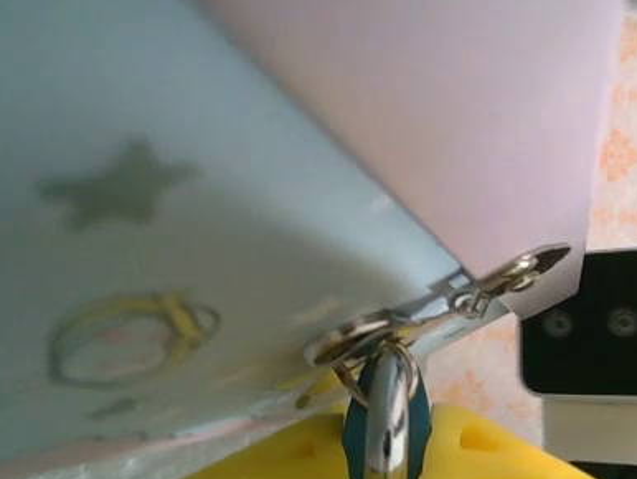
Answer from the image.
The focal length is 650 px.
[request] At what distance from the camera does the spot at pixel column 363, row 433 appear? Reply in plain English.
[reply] Roughly 83 mm.
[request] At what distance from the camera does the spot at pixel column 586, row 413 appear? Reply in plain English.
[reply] Roughly 179 mm.
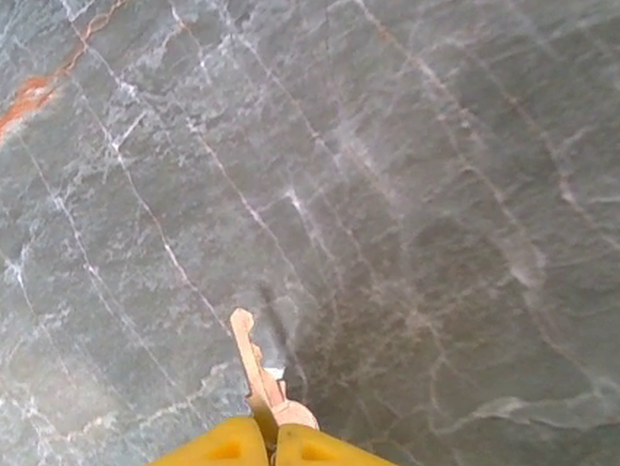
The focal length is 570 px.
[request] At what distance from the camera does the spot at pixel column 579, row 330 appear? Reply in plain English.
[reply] Roughly 81 mm.
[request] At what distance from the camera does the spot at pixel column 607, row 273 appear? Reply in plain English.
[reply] Roughly 78 mm.
